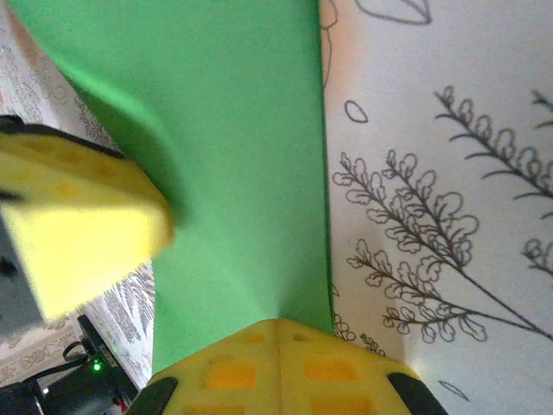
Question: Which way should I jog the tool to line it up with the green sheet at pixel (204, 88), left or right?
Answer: Left

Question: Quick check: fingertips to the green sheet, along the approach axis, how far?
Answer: Approx. 0.5 inches

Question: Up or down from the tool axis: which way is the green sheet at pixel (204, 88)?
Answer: Up

